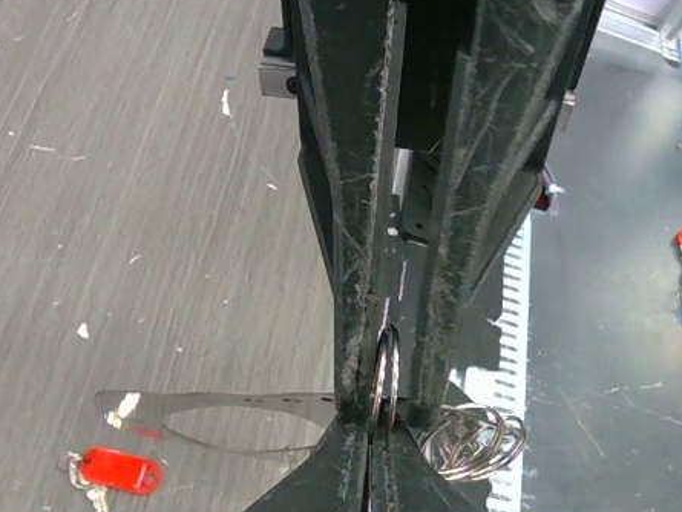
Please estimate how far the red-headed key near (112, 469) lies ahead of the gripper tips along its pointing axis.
Around 0.115 m to go.
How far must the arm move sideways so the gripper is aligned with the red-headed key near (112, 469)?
Best guess: 0.159 m to the left.
